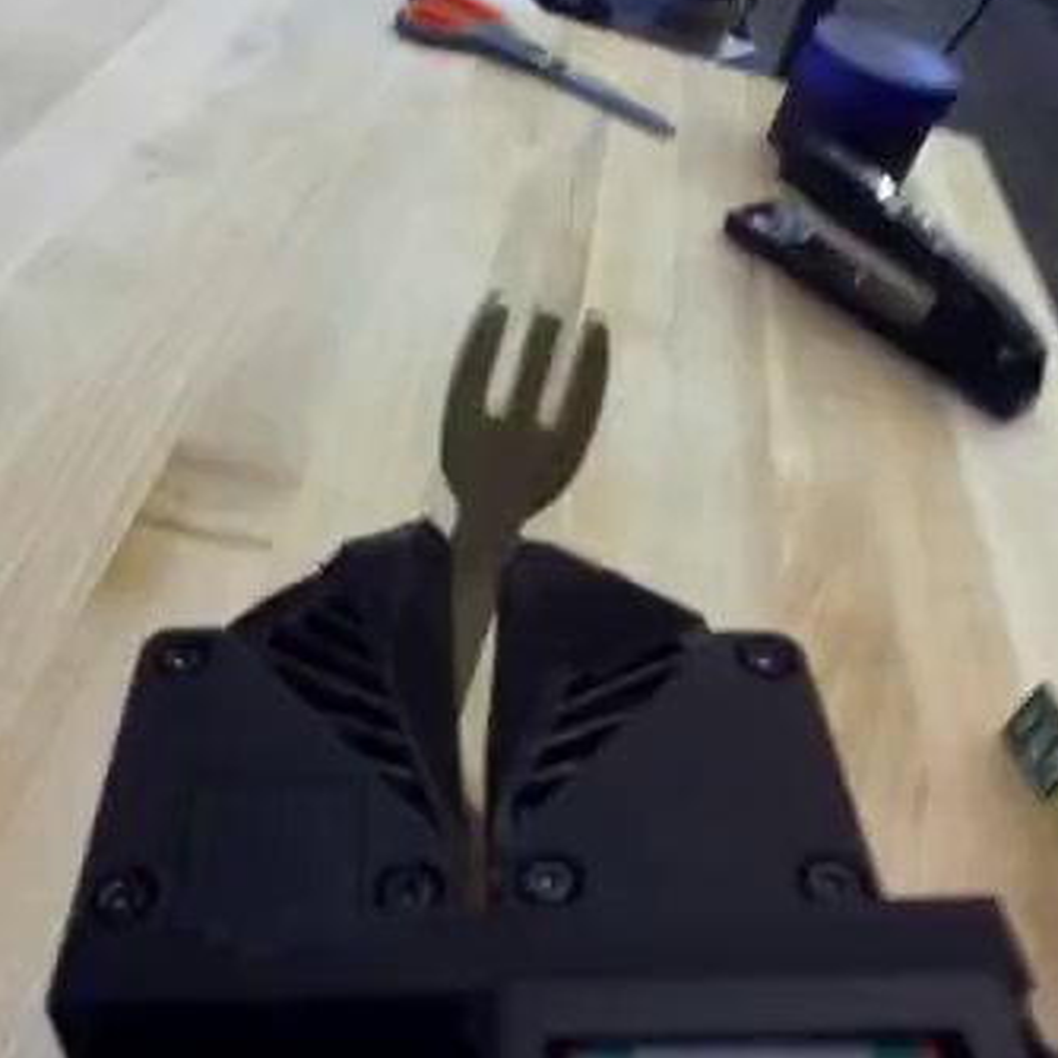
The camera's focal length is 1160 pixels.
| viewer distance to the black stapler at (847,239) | 598mm |
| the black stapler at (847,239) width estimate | 54mm |
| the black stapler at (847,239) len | 158mm |
